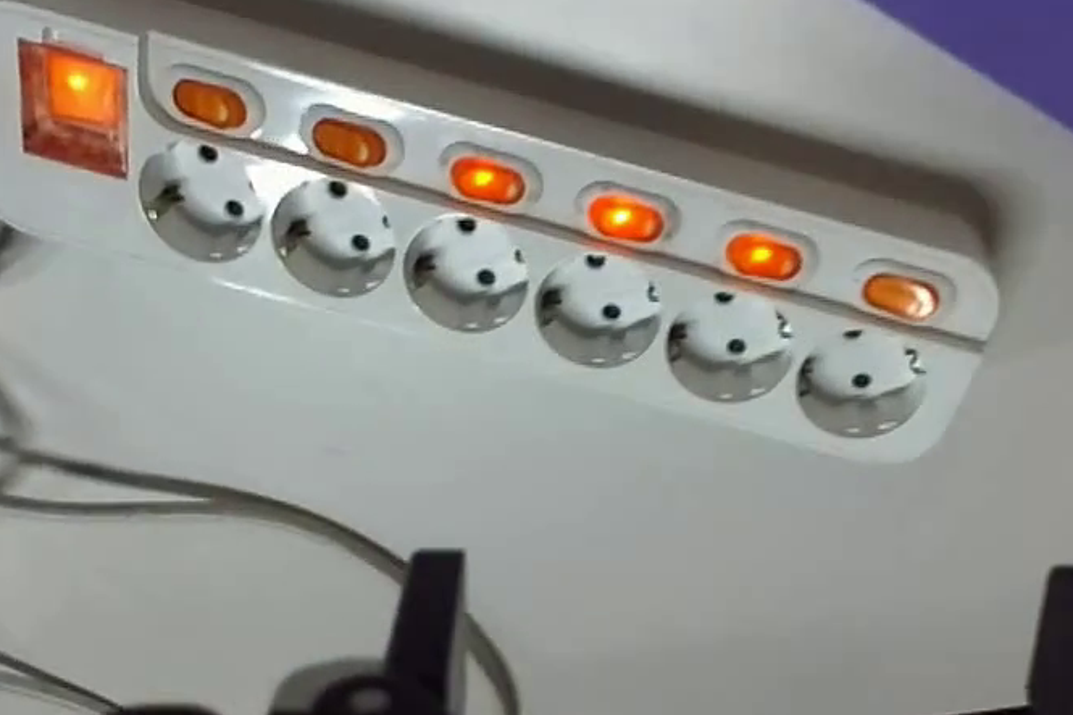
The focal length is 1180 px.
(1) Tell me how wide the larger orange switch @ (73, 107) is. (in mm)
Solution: ~31 mm
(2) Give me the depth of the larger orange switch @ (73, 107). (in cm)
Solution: ~34.2 cm
